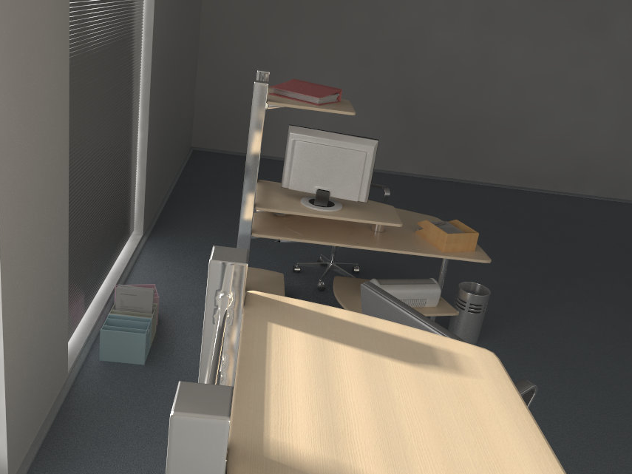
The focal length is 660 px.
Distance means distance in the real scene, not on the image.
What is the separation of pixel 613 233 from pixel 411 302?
13.6 ft

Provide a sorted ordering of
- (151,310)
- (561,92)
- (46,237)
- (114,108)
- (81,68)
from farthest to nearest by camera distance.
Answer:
(561,92)
(114,108)
(151,310)
(81,68)
(46,237)

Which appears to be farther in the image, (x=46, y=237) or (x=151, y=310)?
(x=151, y=310)

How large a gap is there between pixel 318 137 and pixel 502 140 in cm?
515

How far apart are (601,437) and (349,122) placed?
17.2 feet

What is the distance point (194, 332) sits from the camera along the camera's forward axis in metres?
4.01

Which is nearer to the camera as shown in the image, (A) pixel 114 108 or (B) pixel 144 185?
(A) pixel 114 108

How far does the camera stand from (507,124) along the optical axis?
820 centimetres

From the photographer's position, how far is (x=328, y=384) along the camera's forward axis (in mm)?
1047

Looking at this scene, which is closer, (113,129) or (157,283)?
(113,129)

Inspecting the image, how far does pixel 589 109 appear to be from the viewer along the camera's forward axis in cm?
819

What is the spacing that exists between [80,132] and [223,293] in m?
2.40

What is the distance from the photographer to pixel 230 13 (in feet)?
24.8

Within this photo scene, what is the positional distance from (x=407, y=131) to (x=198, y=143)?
2.59 metres

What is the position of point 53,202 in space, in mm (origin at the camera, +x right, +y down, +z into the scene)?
(-1128, -146, 2782)

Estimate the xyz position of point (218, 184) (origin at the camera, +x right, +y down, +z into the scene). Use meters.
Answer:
(-1.03, -0.55, 6.89)

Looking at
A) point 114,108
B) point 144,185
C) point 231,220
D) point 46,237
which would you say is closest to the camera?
point 46,237

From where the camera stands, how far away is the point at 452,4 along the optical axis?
7657mm

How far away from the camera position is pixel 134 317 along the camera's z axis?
3686 millimetres

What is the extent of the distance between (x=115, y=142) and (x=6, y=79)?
6.71 feet

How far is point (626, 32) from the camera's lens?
7.88 metres

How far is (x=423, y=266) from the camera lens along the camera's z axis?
5555 millimetres

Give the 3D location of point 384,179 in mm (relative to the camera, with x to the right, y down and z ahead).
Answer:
(826, -702, 8029)
